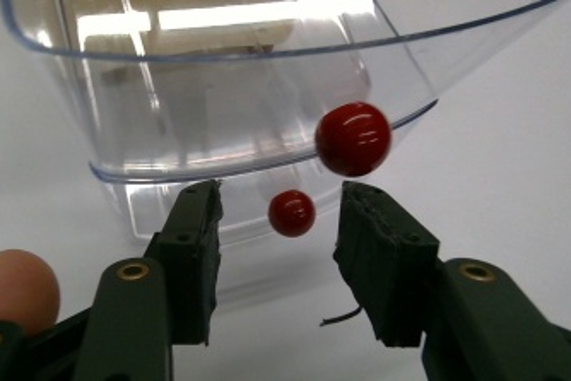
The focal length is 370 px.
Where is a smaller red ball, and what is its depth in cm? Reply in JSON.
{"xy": [291, 212], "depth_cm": 13.5}
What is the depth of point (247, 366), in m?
0.136
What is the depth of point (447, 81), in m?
0.242
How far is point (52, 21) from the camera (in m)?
0.256
